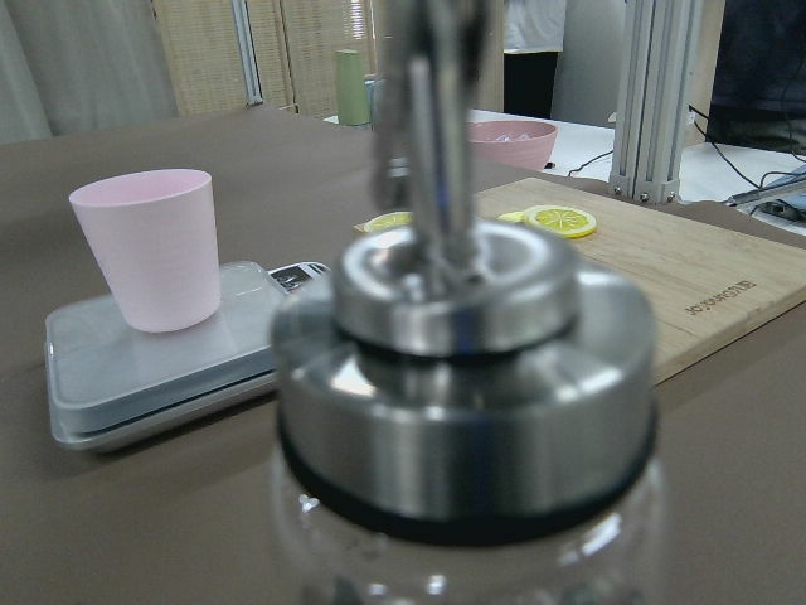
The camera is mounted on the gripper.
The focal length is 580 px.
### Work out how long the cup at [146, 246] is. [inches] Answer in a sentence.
Judging from the image, the cup at [146, 246] is about 4.0 in long.

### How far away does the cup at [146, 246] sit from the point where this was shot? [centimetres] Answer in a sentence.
Seen from the camera, the cup at [146, 246] lies at a depth of 31.3 cm.

